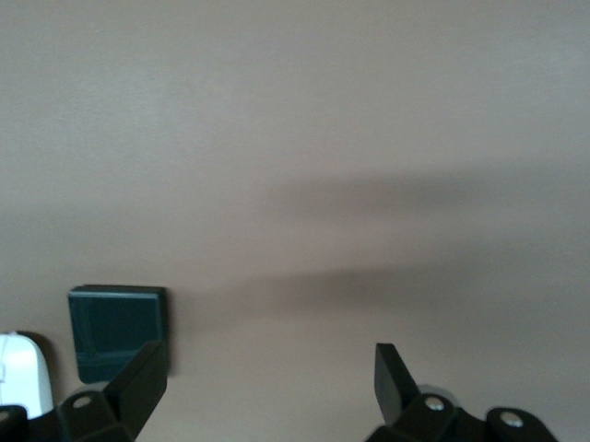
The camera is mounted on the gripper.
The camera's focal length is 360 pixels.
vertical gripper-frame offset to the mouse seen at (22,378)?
down by 82mm
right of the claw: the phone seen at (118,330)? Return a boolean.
false
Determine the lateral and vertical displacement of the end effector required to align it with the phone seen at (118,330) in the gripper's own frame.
left by 132mm / down by 41mm
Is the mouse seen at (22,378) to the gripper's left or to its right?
left
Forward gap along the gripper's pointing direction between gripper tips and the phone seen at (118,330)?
118mm
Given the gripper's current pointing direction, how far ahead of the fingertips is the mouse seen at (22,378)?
119mm
